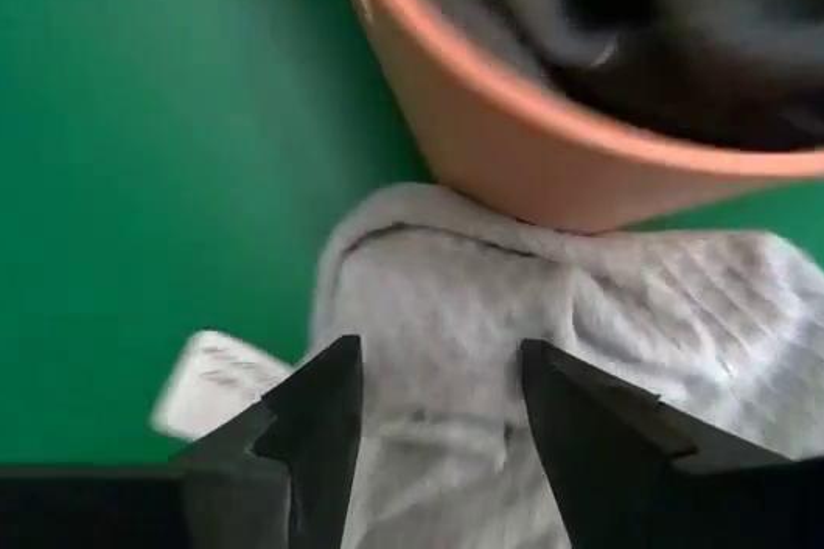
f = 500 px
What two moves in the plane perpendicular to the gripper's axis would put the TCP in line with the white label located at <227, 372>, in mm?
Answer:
Move the gripper 68 millimeters left and 36 millimeters down.
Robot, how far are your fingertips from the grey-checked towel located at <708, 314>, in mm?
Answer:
It measures 75 millimeters.
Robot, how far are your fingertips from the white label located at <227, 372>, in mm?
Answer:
It measures 93 millimeters.
